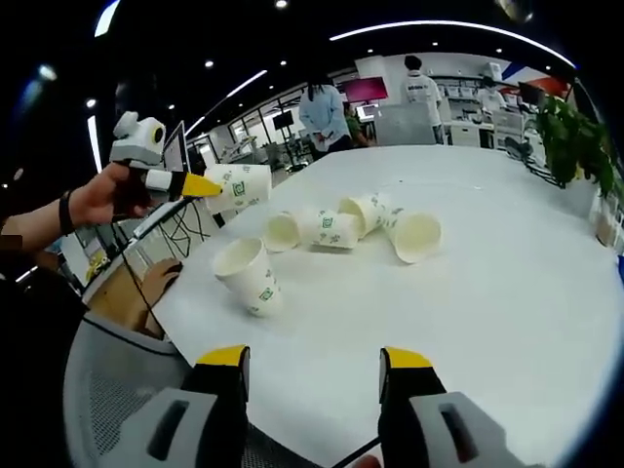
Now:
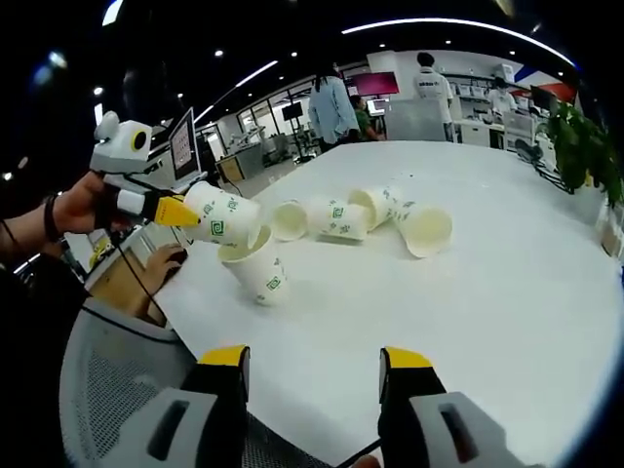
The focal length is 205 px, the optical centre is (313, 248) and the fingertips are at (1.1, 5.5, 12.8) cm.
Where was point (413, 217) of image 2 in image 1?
[401, 223]
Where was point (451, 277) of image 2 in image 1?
[442, 281]
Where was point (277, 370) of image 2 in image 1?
[276, 374]
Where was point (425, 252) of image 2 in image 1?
[415, 257]
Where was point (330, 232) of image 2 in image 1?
[320, 242]
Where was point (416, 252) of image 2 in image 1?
[406, 257]
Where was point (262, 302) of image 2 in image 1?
[256, 313]
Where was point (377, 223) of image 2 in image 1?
[367, 231]
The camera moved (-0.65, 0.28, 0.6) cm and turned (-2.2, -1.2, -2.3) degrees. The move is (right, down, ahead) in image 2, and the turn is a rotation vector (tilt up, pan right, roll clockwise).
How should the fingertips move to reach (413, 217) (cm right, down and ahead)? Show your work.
In image 1: (401, 223)
Lens distortion: small
With the camera's turn undone = (401, 223) rotated by (2.2, 1.2, 2.3) degrees = (408, 218)
Disparity in x = 408 - 413 = -5 px, too small to triangulate
Depth ≈ 24.3 cm
Right of the camera ≈ 13.0 cm
Down from the camera ≈ -4.1 cm
Offset = (right, down, depth) - fingertips = (13.0, -4.1, 24.3) - (1.1, 5.5, 12.8) = (11.9, -9.6, 11.5) cm
Would closing now pinch that exact spot? no
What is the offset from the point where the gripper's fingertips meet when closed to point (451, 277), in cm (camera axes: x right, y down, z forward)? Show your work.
In image 1: (442, 281)
Lens distortion: too large to triangulate
Depth ≈ 21.8 cm
Right of the camera ≈ 17.7 cm
Down from the camera ≈ 3.7 cm
Offset = (right, down, depth) - fingertips = (17.7, 3.7, 21.8) - (1.1, 5.5, 12.8) = (16.6, -1.8, 9.0) cm
Would closing now pinch that exact spot? no
